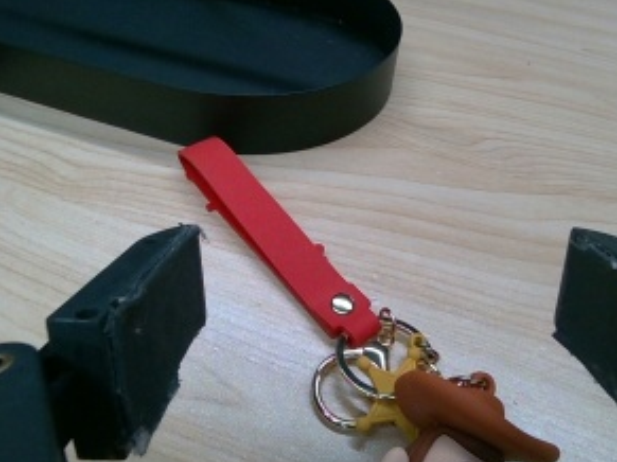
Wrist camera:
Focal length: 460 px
What's the distance to the keychain at column 361, row 352 from the camera position? (in cm) 13.9
How far away from the viewer does the black oval tray at column 319, row 113 sit? (in cm) 19.8
please estimate depth for pixel column 270, row 382
(in cm) 13.6
How far off is the red strap at column 272, row 236 from whoever took this picture? (in cm) 16.3
Estimate the camera's range to pixel column 3, row 83. (in cm) 22.7
please estimate depth for pixel column 486, row 407
(in cm) 9.7
